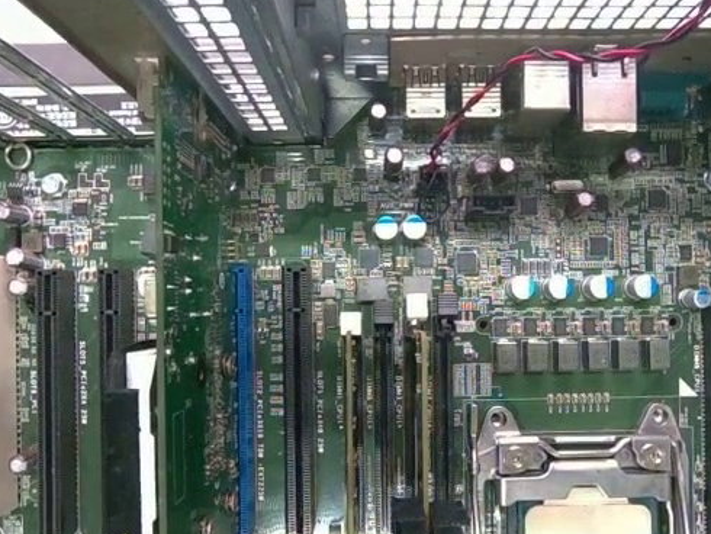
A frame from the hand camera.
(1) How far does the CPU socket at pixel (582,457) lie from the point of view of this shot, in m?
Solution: 0.185
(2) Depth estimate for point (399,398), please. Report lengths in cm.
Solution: 19.2
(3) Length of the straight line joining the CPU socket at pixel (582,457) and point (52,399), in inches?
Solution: 7.0
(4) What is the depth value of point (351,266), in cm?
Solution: 19.8
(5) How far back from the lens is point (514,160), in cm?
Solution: 19.9
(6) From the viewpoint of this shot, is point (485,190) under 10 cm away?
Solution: No
